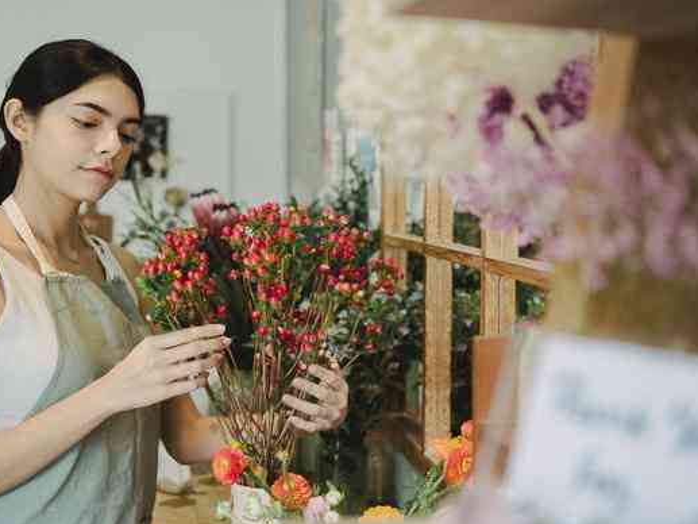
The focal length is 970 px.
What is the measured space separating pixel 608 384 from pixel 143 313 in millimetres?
1256

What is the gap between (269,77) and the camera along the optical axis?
373 centimetres

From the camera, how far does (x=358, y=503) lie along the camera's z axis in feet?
6.91

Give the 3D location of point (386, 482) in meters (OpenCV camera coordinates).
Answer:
(0.09, 0.53, 2.33)

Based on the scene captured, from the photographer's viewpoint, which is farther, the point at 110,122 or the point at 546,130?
the point at 110,122

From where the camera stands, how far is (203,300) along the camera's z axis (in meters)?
1.37

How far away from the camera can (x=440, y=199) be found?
1.94m

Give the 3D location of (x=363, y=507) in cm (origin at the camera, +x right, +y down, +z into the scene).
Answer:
(3, 53, 211)

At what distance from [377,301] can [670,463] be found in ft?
5.06

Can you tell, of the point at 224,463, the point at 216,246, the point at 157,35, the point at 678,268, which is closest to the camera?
the point at 678,268

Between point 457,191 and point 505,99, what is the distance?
9 cm

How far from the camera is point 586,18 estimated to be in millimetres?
553

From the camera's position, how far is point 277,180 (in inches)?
147

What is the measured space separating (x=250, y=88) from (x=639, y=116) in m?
3.27

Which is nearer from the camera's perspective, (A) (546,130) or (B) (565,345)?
(B) (565,345)

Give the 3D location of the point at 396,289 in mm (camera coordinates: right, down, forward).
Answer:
(101, 60, 2086)

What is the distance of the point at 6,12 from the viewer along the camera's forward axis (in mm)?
3521

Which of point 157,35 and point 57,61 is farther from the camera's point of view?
point 157,35

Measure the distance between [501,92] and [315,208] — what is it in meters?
2.06

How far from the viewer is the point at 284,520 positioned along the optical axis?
1356 millimetres

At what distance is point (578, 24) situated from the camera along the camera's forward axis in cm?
57

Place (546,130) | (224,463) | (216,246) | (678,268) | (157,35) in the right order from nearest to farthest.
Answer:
(678,268) → (546,130) → (224,463) → (216,246) → (157,35)

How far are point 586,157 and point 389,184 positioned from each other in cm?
181
